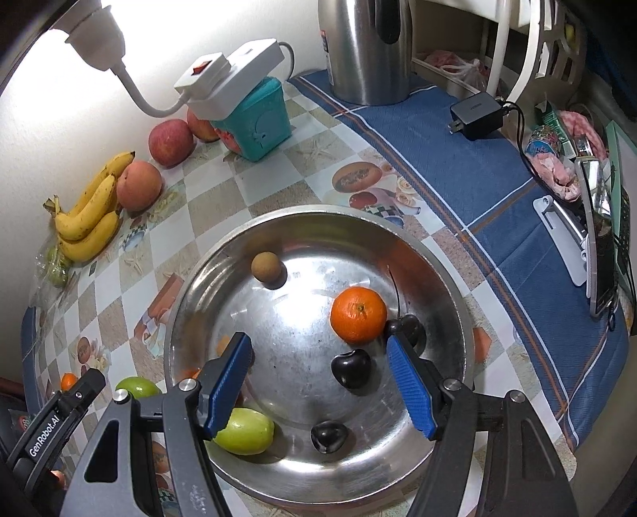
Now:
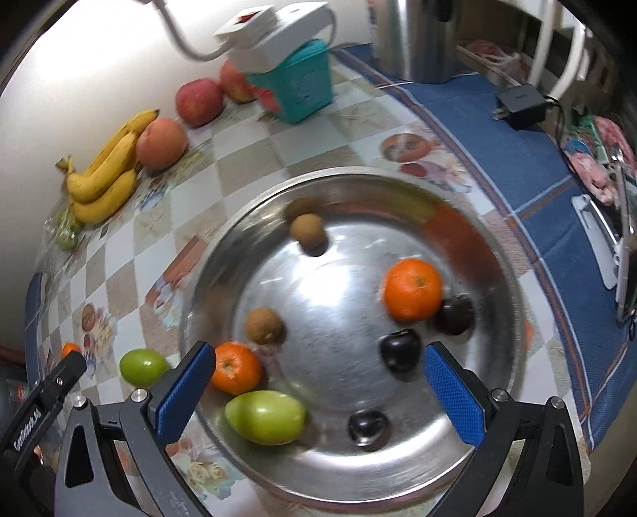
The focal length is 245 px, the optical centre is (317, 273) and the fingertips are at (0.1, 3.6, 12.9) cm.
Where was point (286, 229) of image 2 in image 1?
[248, 266]
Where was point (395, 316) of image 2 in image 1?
[345, 339]
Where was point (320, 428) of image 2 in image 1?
[290, 440]
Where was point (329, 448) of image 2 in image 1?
[299, 457]
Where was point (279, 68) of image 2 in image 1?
[235, 113]
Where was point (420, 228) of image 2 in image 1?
[368, 256]
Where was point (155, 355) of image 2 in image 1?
[146, 381]
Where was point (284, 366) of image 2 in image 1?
[254, 386]
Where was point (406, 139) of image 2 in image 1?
[357, 168]
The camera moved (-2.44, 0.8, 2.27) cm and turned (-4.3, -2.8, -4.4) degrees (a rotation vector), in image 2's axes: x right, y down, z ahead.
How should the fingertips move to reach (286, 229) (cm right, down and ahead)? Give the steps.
Same point in image 1: (248, 266)
Lens distortion: too large to triangulate
Depth by eye ≈ 18.3 cm
Right of the camera = (x - centre x) * depth / focal length = (286 - 317) * 18.3 / 245 = -2.3 cm
Down from the camera = (y - centre y) * depth / focal length = (229 - 273) * 18.3 / 245 = -3.3 cm
From the fingertips = (right, down, depth) - fingertips = (-2.3, -3.3, 18.3) - (0.1, 3.6, 12.9) = (-2.4, -6.9, 5.4) cm
If I closed now, would that point be between the fingertips? no
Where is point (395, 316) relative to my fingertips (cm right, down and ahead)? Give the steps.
Same point in image 1: (345, 339)
Lens distortion: too large to triangulate
Depth by eye ≈ 14.1 cm
Right of the camera ≈ 4.8 cm
Down from the camera ≈ 2.6 cm
From the fingertips = (right, down, depth) - fingertips = (4.8, 2.6, 14.1) - (0.1, 3.6, 12.9) = (4.7, -1.0, 1.2) cm
If I closed now, would that point be between the fingertips? maybe
